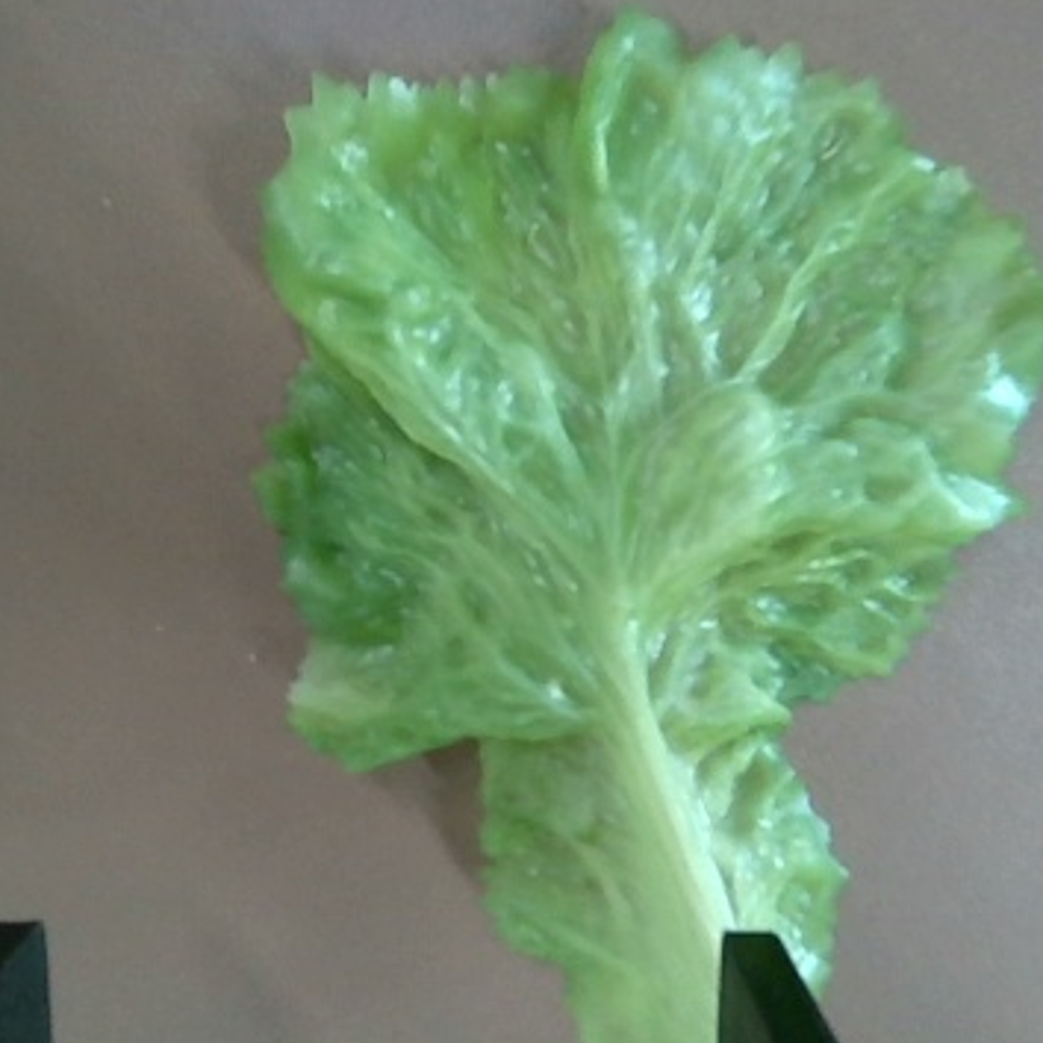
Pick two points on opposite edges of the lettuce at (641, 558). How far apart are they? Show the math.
Physical size ≈ 10.4 cm
Opposite edges: (286, 415), (895, 661)
Size in pixels = sqrt((895 - 286)^2 + (661 - 415)^2) = 657 px
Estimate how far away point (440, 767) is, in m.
0.20
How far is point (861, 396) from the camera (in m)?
0.16
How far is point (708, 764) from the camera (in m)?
0.17
